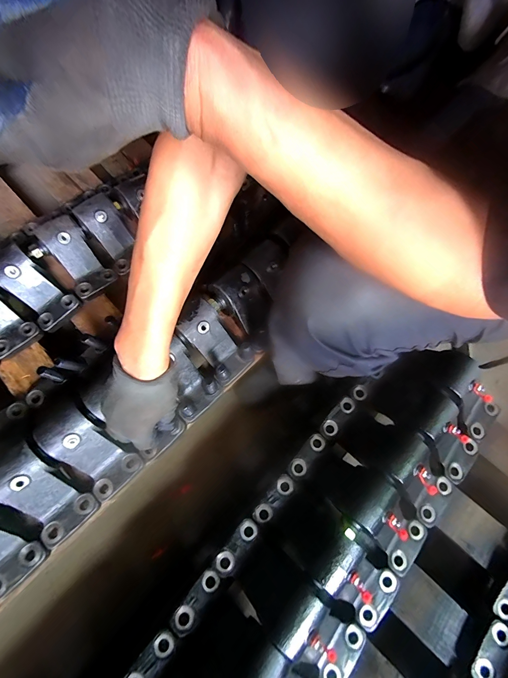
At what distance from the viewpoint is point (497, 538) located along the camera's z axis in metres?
0.481

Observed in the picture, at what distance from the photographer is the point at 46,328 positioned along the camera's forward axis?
56.3 centimetres

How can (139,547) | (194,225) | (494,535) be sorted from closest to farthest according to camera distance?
1. (194,225)
2. (494,535)
3. (139,547)

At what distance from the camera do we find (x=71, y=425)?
43.3 centimetres

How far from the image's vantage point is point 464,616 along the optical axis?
447mm

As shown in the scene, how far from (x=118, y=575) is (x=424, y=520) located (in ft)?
1.715

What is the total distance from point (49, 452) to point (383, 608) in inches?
20.53

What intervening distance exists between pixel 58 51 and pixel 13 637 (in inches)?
30.81

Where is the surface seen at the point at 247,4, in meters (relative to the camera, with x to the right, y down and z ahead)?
(-0.005, -0.236, 0.217)

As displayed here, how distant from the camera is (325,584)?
38.9 cm

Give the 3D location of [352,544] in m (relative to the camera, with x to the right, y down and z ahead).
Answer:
(0.128, 0.267, 0.399)

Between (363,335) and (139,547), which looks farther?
(139,547)

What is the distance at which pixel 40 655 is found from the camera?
497 mm

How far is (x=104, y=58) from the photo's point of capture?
124 millimetres

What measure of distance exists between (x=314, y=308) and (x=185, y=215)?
0.167m

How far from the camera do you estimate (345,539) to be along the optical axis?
40.5cm

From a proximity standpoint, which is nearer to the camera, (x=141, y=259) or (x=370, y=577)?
(x=141, y=259)

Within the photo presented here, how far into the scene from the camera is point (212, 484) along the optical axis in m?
0.591

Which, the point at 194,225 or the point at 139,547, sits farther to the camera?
the point at 139,547

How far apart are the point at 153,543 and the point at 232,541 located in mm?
201

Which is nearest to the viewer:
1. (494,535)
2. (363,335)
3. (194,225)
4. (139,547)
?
(363,335)

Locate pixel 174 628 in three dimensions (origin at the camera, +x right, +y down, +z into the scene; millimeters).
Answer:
(-106, 385, 408)

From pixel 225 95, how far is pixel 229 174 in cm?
17.6
